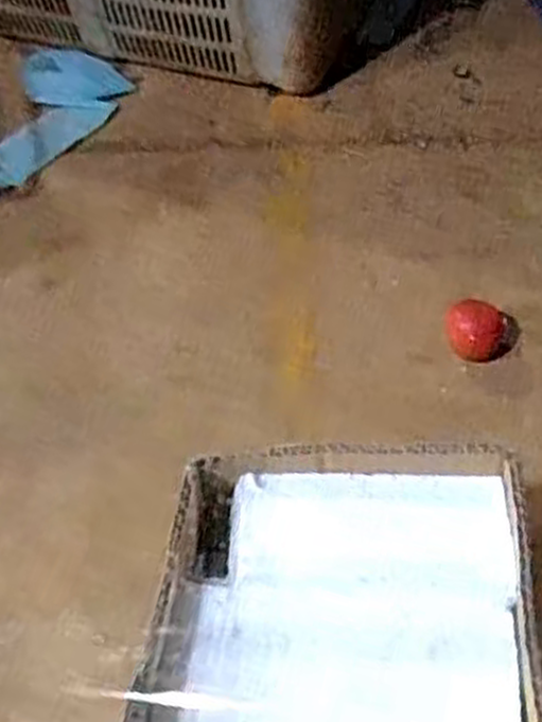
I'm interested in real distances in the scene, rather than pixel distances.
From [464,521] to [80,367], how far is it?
1.695ft

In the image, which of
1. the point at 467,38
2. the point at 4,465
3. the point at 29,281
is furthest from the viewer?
the point at 467,38

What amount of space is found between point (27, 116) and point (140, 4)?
0.204m

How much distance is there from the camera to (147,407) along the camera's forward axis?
0.817 m

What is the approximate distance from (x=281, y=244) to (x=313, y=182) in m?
0.091

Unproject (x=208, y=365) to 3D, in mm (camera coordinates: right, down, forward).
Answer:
(-60, 2, 848)

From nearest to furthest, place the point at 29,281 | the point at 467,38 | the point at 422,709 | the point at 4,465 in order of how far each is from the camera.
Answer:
the point at 422,709, the point at 4,465, the point at 29,281, the point at 467,38

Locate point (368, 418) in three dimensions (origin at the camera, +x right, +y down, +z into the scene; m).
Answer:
(0.096, 0.054, 0.842)

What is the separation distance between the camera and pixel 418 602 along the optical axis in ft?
1.311

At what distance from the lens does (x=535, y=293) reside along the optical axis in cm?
87.6

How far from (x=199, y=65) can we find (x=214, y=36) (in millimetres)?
56

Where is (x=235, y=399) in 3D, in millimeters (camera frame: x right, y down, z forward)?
(-32, 34, 829)

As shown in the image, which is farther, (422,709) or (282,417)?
(282,417)

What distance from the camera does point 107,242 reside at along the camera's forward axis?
0.956 m

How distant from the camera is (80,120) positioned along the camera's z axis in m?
1.087

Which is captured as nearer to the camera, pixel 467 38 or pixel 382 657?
pixel 382 657

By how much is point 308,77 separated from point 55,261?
413 millimetres

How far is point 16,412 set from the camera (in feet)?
2.731

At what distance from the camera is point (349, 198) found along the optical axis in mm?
978

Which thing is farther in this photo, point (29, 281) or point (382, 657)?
point (29, 281)

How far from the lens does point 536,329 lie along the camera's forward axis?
2.791 feet

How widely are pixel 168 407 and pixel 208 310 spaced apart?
12.7 centimetres

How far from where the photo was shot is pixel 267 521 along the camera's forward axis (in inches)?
16.50
